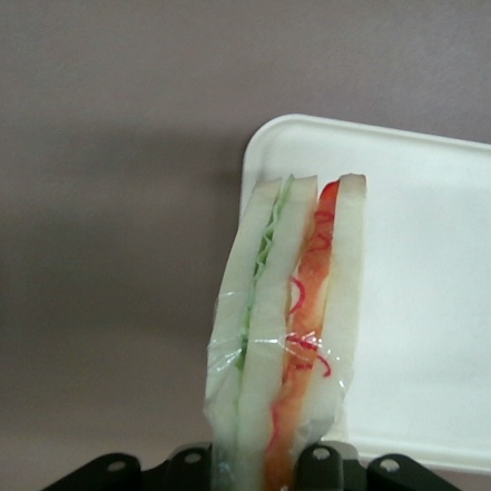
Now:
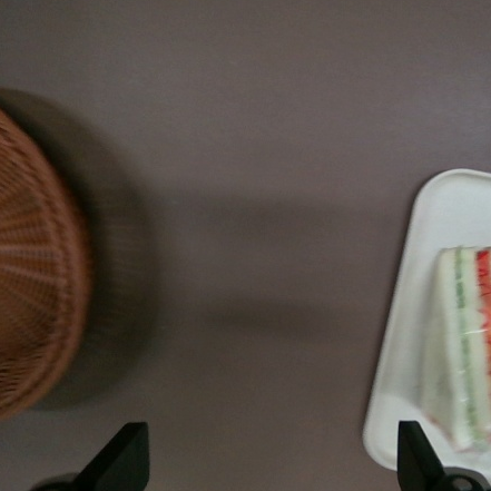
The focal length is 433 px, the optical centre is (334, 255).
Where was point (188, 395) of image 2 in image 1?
[28, 387]
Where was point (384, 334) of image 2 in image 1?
hidden
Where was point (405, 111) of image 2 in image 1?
[225, 45]
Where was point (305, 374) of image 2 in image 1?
[155, 355]
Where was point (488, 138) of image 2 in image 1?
[325, 76]
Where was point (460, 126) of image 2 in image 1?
[291, 61]
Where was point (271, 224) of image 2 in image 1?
[86, 190]
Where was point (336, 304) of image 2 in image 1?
[177, 277]
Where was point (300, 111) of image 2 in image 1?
[96, 49]
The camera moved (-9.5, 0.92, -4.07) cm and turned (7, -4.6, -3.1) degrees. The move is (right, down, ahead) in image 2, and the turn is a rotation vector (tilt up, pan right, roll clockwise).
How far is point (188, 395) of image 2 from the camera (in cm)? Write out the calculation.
Same point in image 1: (28, 387)
Lens distortion: small
With the camera's turn undone = (28, 387) rotated by (-7, 4.6, 3.1) degrees = (58, 422)
Shift in x = 58 - 188 = -130 px
Pixels from centre = 58 - 334 = -276 px
Depth = (focal length · move right - pixels from centre · move ahead) / shift = (433 · (-9.5) - (-276) · (-4.07)) / (-130) = (-4113.5 - 1123.32) / (-130) = -5236.82 / (-130) = 40.3 cm
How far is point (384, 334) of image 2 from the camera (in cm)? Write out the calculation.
Same point in image 1: hidden, so can't triangulate
Depth by eye ≈ 36.7 cm
